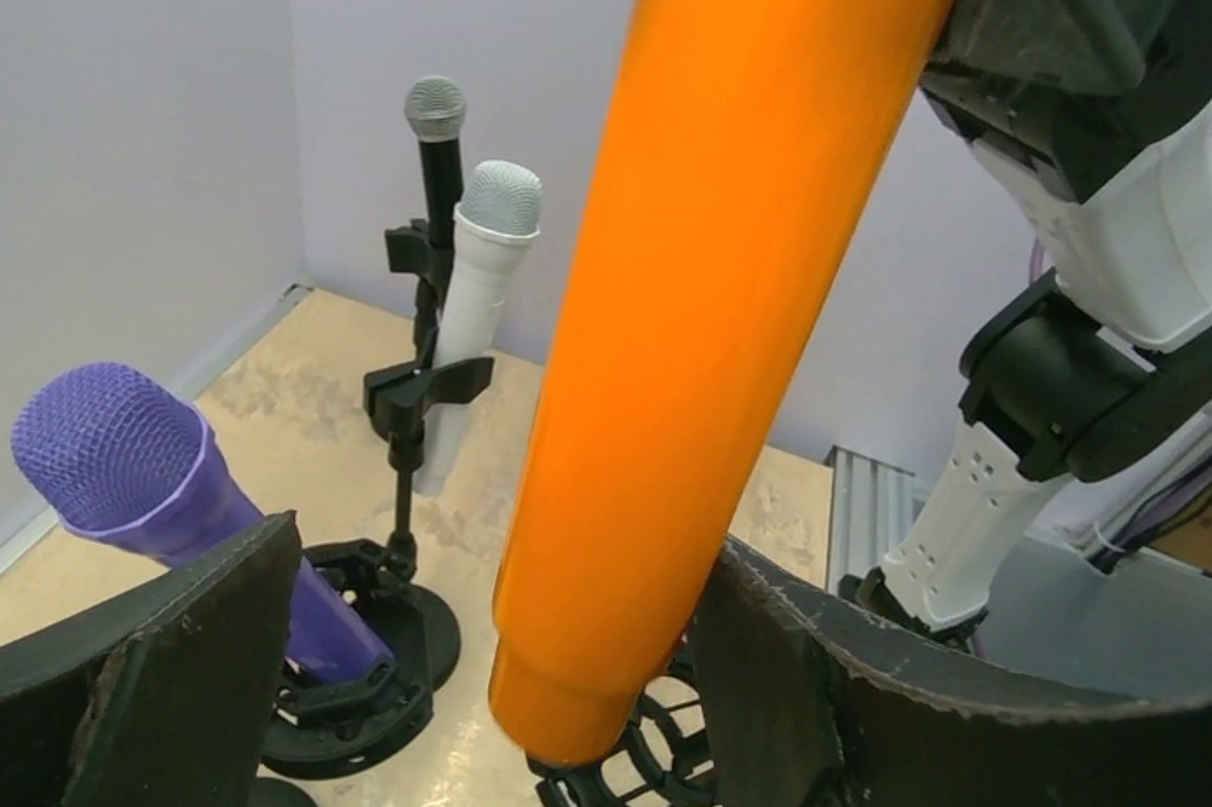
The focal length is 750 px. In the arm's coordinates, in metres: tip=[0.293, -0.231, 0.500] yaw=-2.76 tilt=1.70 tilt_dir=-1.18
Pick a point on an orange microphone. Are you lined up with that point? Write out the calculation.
Orange microphone: at (771, 70)
Where the gripper would land, going straight down: below the picture
Gap right in the picture: about 0.022 m
Gap up in the picture: about -0.016 m, ignoring height (the point only appears above the landing spot because of the viewpoint)
Picture right, in the arm's axes = (cos(yaw), sin(yaw)) = (cos(-2.76), sin(-2.76)) = (-0.928, -0.372)
Picture up, in the arm's axes = (-sin(yaw), cos(yaw)) = (0.372, -0.928)
Move = gap right * picture right + gap up * picture up = 0.022 * (-0.928, -0.372) + (-0.016) * (0.372, -0.928) = (-0.026, 0.007) m
New position = tip + move = (0.293, -0.231) + (-0.026, 0.007) = (0.267, -0.224) m
Distance to move = sqrt((-0.026)^2 + 0.007^2) = 0.027 m
Lined up (within 0.02 m)? 0.027 >= 0.02, so no
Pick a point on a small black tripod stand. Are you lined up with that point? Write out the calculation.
Small black tripod stand: at (348, 722)
Where the gripper would land, going straight down: below the picture
Gap right in the picture: about -0.041 m
Gap up in the picture: about 0.050 m
Picture right, in the arm's axes = (cos(yaw), sin(yaw)) = (cos(-2.76), sin(-2.76)) = (-0.928, -0.372)
Picture up, in the arm's axes = (-sin(yaw), cos(yaw)) = (0.372, -0.928)
Move = gap right * picture right + gap up * picture up = -0.041 * (-0.928, -0.372) + 0.050 * (0.372, -0.928) = (0.057, -0.031) m
New position = tip + move = (0.293, -0.231) + (0.057, -0.031) = (0.350, -0.262) m
Distance to move = sqrt(0.057^2 + (-0.031)^2) = 0.065 m
Lined up (within 0.02 m)? 0.065 >= 0.02, so no
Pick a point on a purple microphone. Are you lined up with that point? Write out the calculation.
Purple microphone: at (117, 453)
Where the gripper would land, going straight down: below the picture
Gap right in the picture: about -0.099 m
Gap up in the picture: about 0.049 m
Picture right, in the arm's axes = (cos(yaw), sin(yaw)) = (cos(-2.76), sin(-2.76)) = (-0.928, -0.372)
Picture up, in the arm's axes = (-sin(yaw), cos(yaw)) = (0.372, -0.928)
Move = gap right * picture right + gap up * picture up = -0.099 * (-0.928, -0.372) + 0.049 * (0.372, -0.928) = (0.110, -0.009) m
New position = tip + move = (0.293, -0.231) + (0.110, -0.009) = (0.403, -0.240) m
Distance to move = sqrt(0.110^2 + (-0.009)^2) = 0.110 m
Lined up (within 0.02 m)? 0.110 >= 0.02, so no
